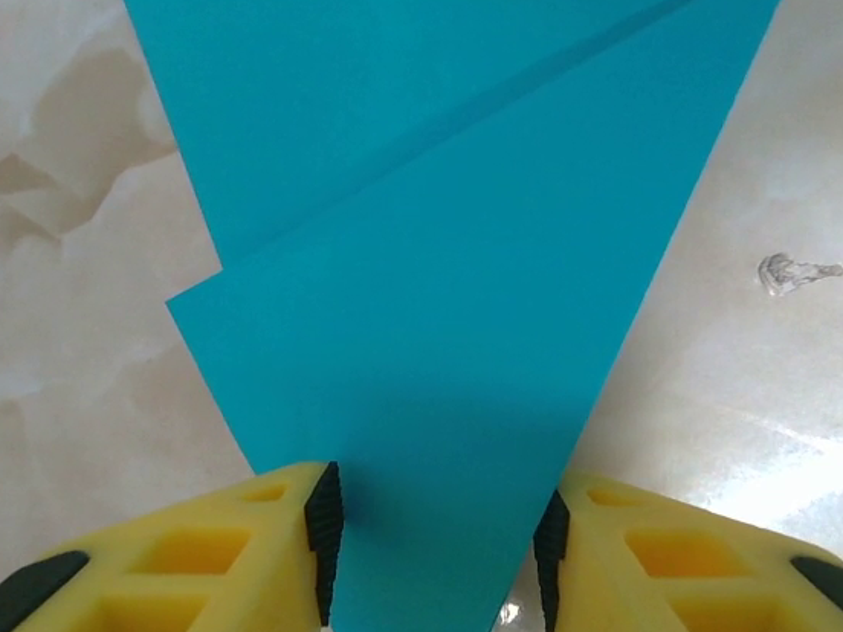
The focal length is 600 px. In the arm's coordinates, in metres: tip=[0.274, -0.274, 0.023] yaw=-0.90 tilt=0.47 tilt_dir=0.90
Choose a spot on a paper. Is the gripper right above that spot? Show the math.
Paper: at (423, 338)
Where the gripper would land: (438, 494)
Offset right in the picture ~ -0.002 m
Offset up in the picture ~ 0.025 m
Picture right, in the arm's axes = (cos(yaw), sin(yaw)) = (cos(-0.90), sin(-0.90)) = (0.622, -0.783)
Picture up, in the arm's axes = (-sin(yaw), cos(yaw)) = (0.783, 0.622)
Move = offset right * picture right + offset up * picture up = -0.002 * (0.622, -0.783) + 0.025 * (0.783, 0.622) = (0.018, 0.017) m
Goal = tip + move = (0.274, -0.274) + (0.018, 0.017) = (0.292, -0.257) m
Length of the move = sqrt(0.018**2 + 0.017**2) = 0.025 m
Lined up (within 0.02 m)? 0.025 >= 0.02, so no
